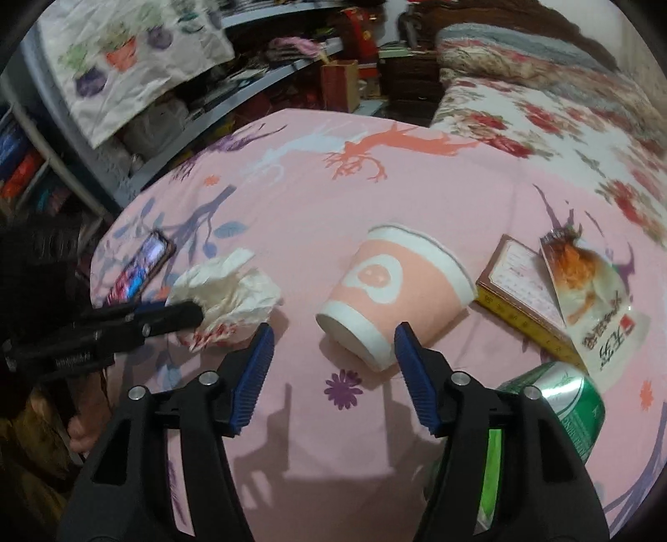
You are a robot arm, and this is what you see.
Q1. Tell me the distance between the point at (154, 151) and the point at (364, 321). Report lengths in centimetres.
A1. ~85.5 cm

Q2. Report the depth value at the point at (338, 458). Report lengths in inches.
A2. ~5.1 in

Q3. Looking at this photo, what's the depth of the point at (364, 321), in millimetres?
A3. ~130 mm

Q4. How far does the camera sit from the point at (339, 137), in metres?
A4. ~0.374 m

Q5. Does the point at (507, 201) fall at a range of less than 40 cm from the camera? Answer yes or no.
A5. yes

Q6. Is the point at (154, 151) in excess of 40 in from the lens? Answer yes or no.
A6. no

